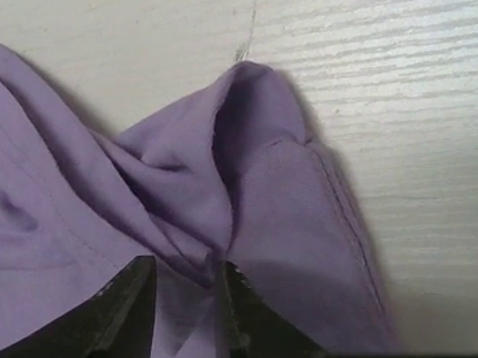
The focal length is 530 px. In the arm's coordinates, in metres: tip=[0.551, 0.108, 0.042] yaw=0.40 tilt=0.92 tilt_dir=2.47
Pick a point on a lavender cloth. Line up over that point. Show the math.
Lavender cloth: at (3, 209)
Where the gripper would land: (200, 269)
Error right in the image ~ -0.094 m
Error up in the image ~ 0.013 m
Image right, in the arm's axes = (cos(yaw), sin(yaw)) = (cos(0.40), sin(0.40)) = (0.921, 0.389)
Image up, in the arm's axes = (-sin(yaw), cos(yaw)) = (-0.389, 0.921)
Move = error right * image right + error up * image up = -0.094 * (0.921, 0.389) + 0.013 * (-0.389, 0.921) = (-0.092, -0.025) m
Goal = tip + move = (0.551, 0.108) + (-0.092, -0.025) = (0.459, 0.083) m
Distance to move = sqrt((-0.092)**2 + (-0.025)**2) = 0.095 m
Lined up to begin with (within 0.02 m)? 0.095 >= 0.02, so no
